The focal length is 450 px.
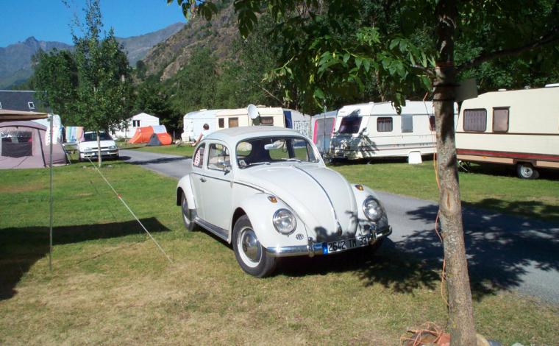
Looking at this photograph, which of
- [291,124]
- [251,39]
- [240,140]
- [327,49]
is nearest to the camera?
[327,49]

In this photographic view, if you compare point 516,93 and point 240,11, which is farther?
point 516,93

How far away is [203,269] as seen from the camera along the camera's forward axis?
235 inches

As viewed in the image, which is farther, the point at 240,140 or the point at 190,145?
the point at 190,145

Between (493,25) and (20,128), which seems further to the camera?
(20,128)

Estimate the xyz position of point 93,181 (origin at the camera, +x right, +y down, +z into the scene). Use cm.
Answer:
(-680, 31, 1652)

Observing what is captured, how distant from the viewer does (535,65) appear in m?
4.38

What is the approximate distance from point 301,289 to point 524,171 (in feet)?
38.0

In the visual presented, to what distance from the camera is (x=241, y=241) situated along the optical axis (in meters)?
5.84

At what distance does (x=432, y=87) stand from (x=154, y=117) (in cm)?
5381

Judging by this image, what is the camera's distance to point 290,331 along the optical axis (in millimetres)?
4137

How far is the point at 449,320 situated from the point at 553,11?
2.60 metres

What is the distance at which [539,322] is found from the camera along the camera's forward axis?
4.11 m

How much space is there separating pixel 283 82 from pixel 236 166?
2.72 metres

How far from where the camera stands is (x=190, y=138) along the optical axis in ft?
140

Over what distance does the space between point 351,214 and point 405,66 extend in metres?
2.82

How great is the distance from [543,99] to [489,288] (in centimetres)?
1046

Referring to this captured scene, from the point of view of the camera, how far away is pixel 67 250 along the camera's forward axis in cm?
711

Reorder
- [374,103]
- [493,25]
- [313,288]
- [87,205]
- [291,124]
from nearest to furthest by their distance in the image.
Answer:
1. [493,25]
2. [313,288]
3. [87,205]
4. [374,103]
5. [291,124]

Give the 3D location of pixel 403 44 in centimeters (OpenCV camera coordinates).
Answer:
(80, -83, 291)

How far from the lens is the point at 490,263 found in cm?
589

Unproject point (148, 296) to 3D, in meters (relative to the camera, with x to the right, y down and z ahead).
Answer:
(-1.48, 1.39, 5.12)

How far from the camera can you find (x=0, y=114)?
5863 mm
